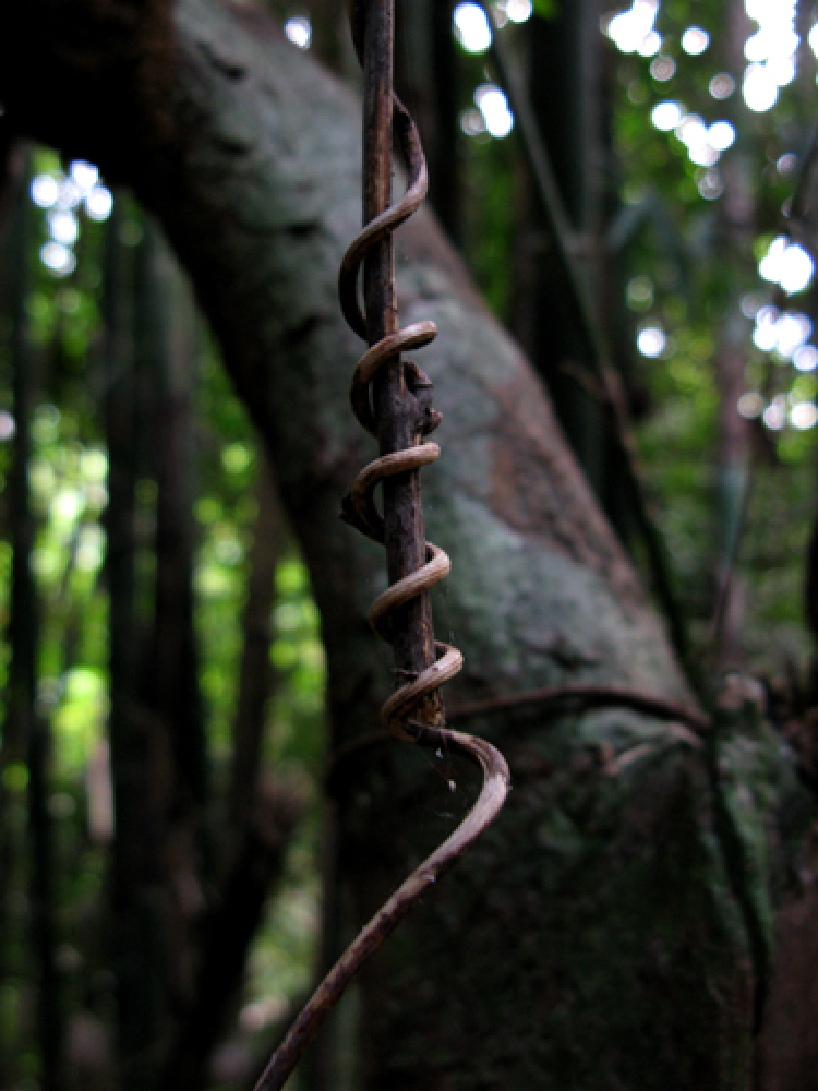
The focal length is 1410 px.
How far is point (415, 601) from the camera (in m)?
0.373
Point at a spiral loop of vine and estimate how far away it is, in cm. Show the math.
Position in the image: (409, 454)
Edge pixels: (395, 97), (413, 738)
Size in pixels = sqrt((413 - 395)**2 + (738 - 97)**2) = 641 px
Physical size ~ 17.0 cm
Distance = focal length * physical size / size in pixels = 1410 * 17.0 / 641 = 37.4 cm
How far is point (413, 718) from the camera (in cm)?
38.0
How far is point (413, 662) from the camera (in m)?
0.373
